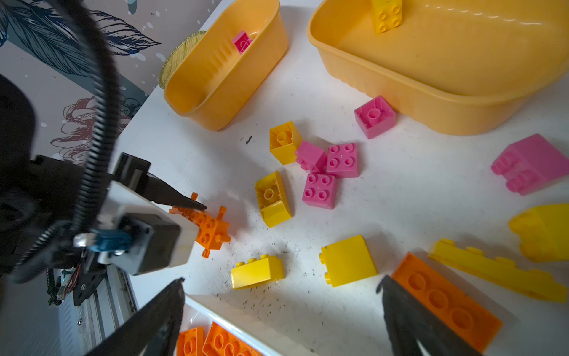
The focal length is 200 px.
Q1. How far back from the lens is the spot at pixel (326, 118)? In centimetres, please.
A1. 27.5

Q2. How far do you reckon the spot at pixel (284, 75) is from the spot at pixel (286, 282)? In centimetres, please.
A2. 29.9

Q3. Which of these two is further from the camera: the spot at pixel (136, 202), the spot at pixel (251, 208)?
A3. spot at pixel (251, 208)

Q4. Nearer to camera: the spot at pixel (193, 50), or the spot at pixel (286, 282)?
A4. spot at pixel (286, 282)

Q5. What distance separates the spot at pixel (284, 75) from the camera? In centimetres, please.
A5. 34.6

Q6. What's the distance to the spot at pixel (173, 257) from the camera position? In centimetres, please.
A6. 14.3

